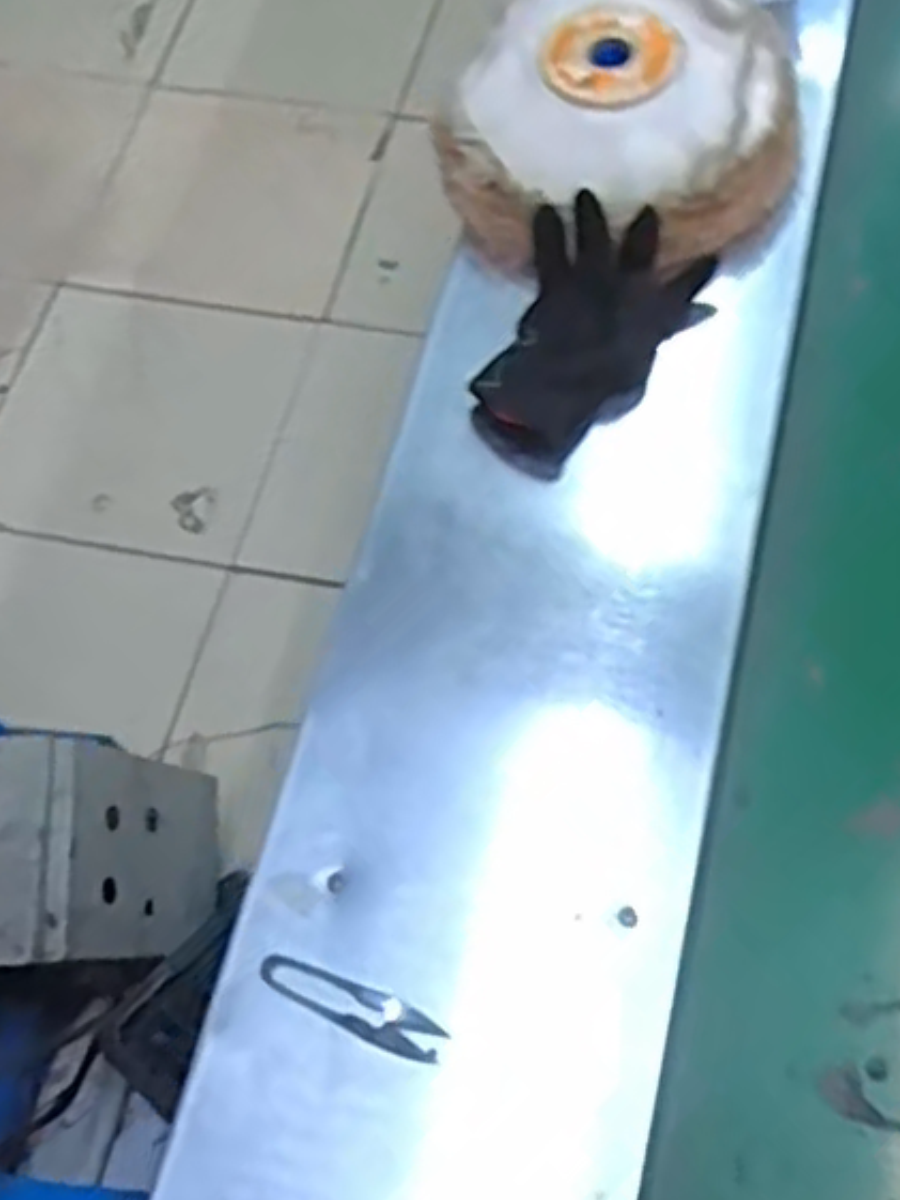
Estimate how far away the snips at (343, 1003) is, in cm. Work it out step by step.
Endpoints: (262, 963), (440, 1052)
Real size: about 10.2 cm
Size in the image = sqrt((440 - 262)^2 + (1052 - 963)^2) = 199 px
Focal length: about 1210 px
Distance from the camera = focal length * real size / size in the image = 1210 * 10.2 / 199 = 62.0 cm
